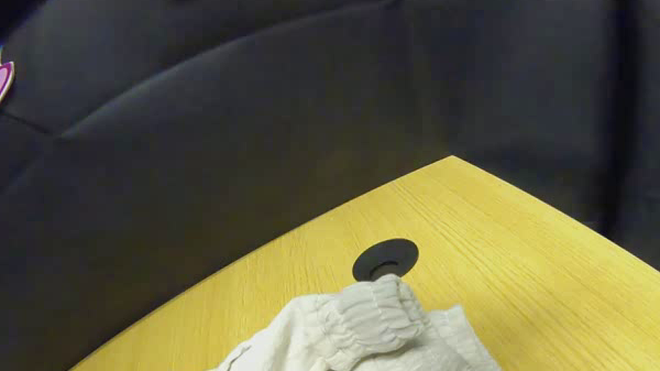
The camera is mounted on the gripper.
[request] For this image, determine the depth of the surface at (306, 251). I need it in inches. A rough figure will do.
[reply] 14 inches
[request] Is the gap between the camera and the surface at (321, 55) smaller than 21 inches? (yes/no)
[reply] Yes
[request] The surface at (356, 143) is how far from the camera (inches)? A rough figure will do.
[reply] 15 inches
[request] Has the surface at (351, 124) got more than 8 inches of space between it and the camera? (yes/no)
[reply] Yes
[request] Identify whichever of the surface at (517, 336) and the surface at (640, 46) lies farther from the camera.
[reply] The surface at (640, 46)
